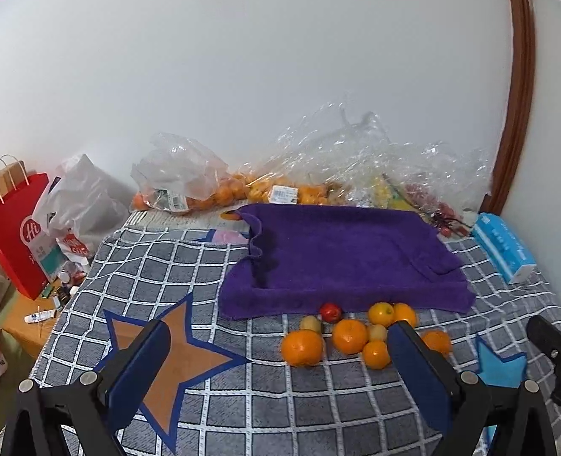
[request] Does the camera see the point at 177,426 from a shorter distance than the point at 81,188?
[reply] yes
[request] Estimate the camera's range to the point at 282,385.
[reply] 22.4 centimetres
[request] How far away does the point at 292,175 sit from the point where this was shot?
[reply] 52.3 centimetres
[request] How far back from the lens is the point at 328,80?
[reply] 48.3 centimetres
[request] Which one is less deep in the scene, the point at 123,118 or the point at 383,347?
[reply] the point at 383,347
